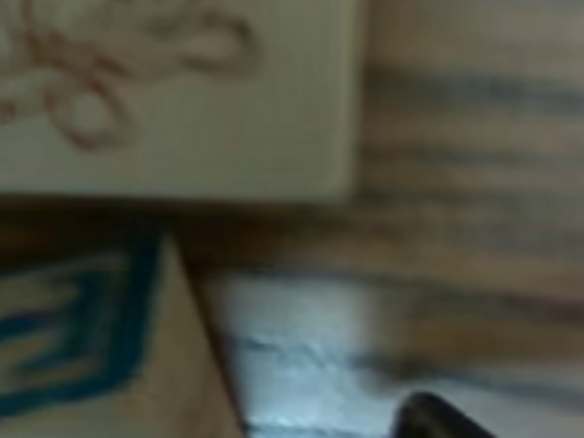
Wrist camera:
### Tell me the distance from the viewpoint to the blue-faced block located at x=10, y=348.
8.7 centimeters

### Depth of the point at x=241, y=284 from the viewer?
10.6 centimeters

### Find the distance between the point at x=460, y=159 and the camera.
10.2 centimeters

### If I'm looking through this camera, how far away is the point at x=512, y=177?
10.3 centimeters

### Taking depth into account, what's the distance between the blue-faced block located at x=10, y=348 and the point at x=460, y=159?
4.7 centimeters

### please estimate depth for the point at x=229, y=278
10.6 centimeters

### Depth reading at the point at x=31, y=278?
10.0 centimeters

